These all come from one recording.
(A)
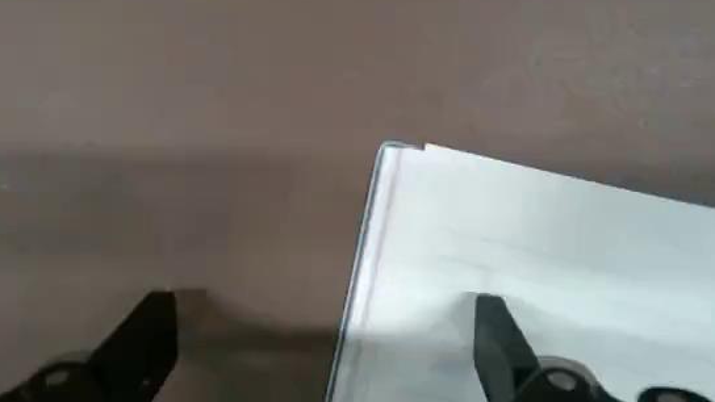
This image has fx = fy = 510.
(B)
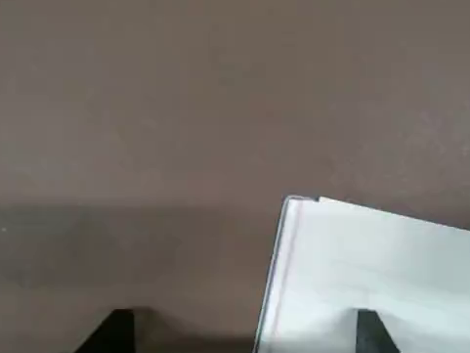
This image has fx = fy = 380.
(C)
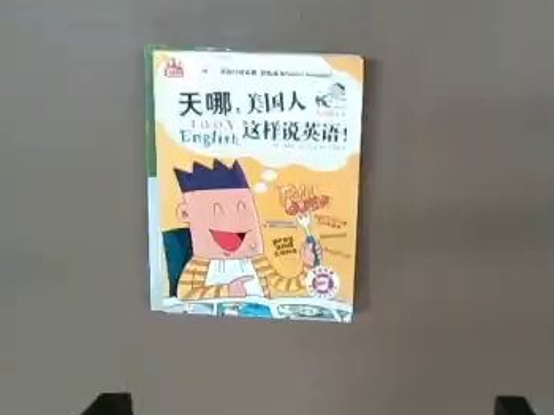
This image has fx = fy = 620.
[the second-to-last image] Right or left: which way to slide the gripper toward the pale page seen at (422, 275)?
Right.
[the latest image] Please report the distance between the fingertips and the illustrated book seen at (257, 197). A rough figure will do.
15 inches.
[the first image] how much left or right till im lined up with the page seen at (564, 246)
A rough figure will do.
Right 3 inches.
